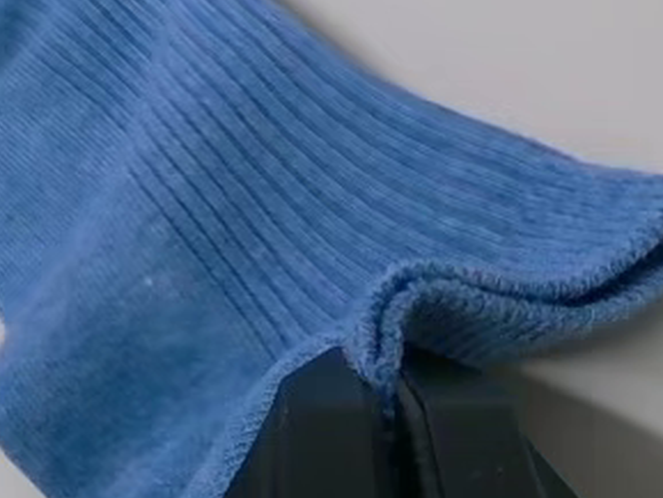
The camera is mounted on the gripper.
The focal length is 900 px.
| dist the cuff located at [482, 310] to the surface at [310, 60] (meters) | 0.058 |
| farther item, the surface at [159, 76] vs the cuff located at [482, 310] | surface at [159, 76] |
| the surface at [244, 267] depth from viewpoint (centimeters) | 13.0 |
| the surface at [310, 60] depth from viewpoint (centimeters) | 13.7 |
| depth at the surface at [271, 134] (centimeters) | 13.5 |
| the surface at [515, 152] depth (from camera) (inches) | 4.4 |
